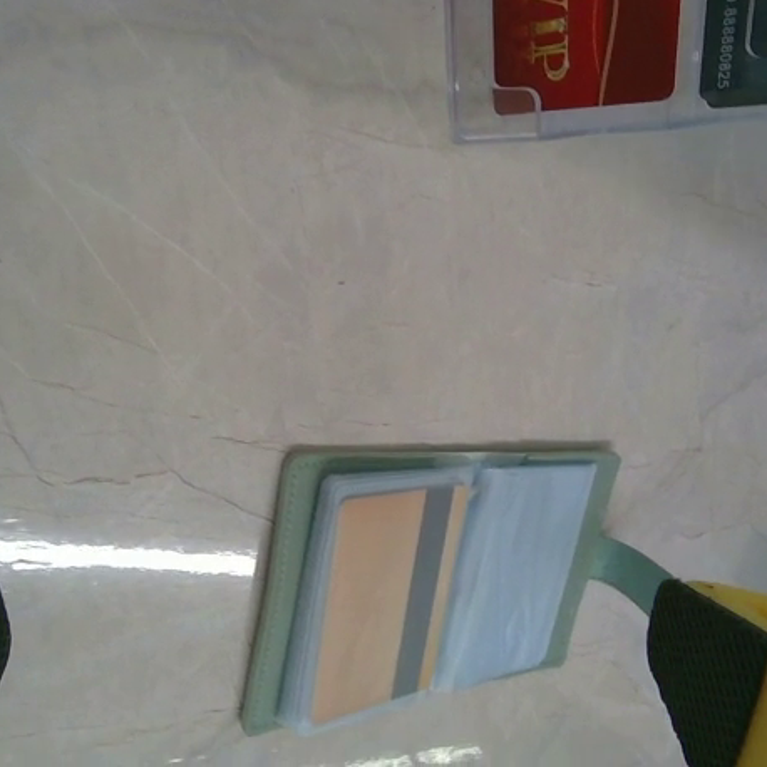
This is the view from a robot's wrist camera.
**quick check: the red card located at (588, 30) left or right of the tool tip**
Right, that's it.

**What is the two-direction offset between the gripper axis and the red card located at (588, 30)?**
Move the gripper 7.1 cm to the right and 7.7 cm up.

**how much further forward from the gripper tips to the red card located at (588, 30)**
12.9 cm more.

